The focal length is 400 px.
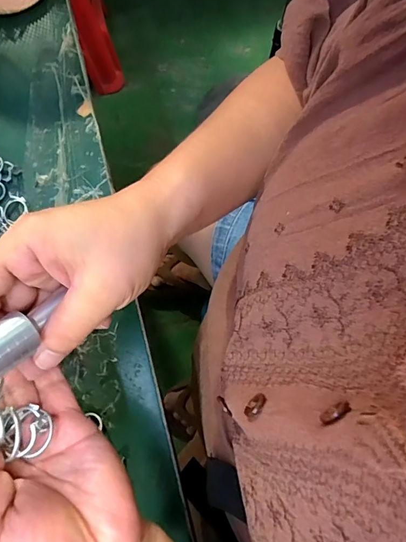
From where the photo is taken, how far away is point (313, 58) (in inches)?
10.41

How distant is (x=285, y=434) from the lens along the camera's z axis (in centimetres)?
17.7

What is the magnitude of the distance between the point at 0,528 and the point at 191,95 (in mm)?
1203

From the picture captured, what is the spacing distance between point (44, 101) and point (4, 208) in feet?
0.381

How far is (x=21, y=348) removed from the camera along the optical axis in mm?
194

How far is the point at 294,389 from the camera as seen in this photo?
190 mm

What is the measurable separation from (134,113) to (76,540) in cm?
117.6

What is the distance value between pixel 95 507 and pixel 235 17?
164.9cm

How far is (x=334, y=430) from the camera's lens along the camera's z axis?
0.156m

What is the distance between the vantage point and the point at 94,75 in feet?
3.616

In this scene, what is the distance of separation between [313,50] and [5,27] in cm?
33.1

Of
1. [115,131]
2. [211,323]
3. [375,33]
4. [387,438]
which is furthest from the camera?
[115,131]

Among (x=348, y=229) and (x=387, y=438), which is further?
(x=348, y=229)

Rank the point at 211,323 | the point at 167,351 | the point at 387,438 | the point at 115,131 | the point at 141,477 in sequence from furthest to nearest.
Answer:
the point at 115,131 → the point at 167,351 → the point at 211,323 → the point at 141,477 → the point at 387,438

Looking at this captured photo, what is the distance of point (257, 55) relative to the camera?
125.7 cm

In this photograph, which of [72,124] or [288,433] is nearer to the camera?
[288,433]

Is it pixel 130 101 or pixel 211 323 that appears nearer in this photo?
pixel 211 323

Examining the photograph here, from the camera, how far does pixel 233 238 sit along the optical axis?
510 millimetres

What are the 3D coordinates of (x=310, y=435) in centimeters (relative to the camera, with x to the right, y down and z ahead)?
(4.0, 6.0, 16.4)

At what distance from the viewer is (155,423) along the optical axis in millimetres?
319

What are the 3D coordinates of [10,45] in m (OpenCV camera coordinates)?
(-0.203, -0.237, 0.377)

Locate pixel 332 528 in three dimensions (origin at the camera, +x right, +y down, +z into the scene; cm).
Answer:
(4.6, 8.9, 15.9)

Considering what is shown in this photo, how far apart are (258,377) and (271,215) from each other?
8.6 centimetres
